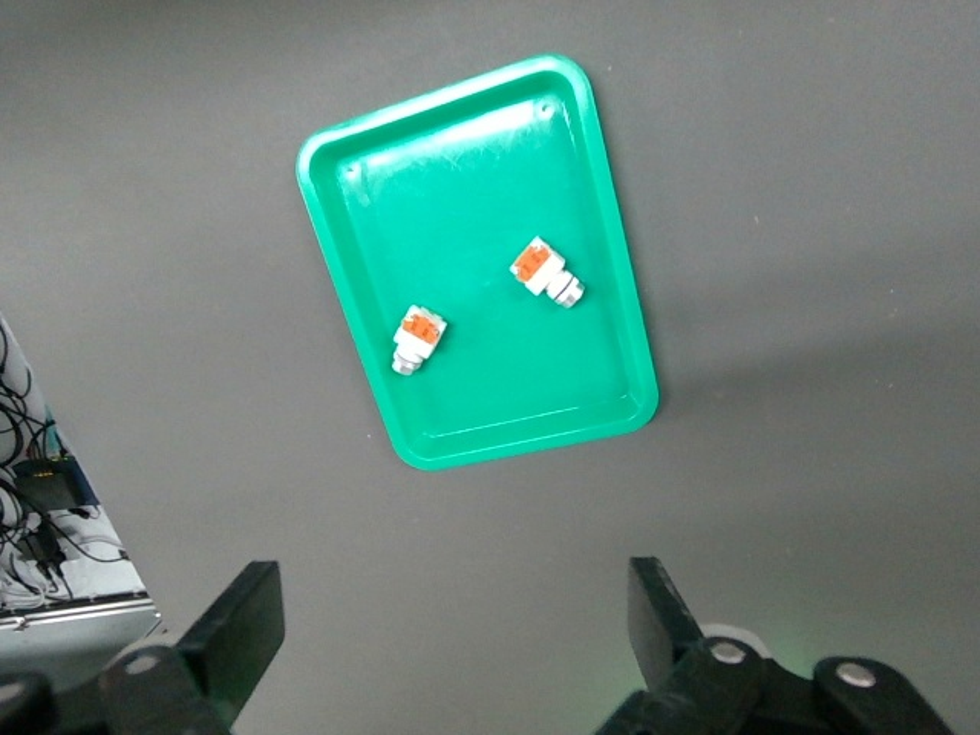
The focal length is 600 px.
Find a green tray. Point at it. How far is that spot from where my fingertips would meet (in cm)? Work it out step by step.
Where the fingertips would meet: pixel (457, 598), depth ≈ 16.4 cm
Green tray: pixel (431, 190), depth ≈ 53.8 cm
Forward = object depth - fingertip depth = 53.8 - 16.4 = 37.4 cm
Right of the fingertips ≈ -4.7 cm
Down from the fingertips ≈ -22.9 cm
Total distance = √(forward² + right² + down²) = √(37.4² + (-4.7)² + (-22.9)²) = 44.1 cm
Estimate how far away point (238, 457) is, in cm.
66.4
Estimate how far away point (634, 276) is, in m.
0.535
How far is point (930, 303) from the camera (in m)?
0.504
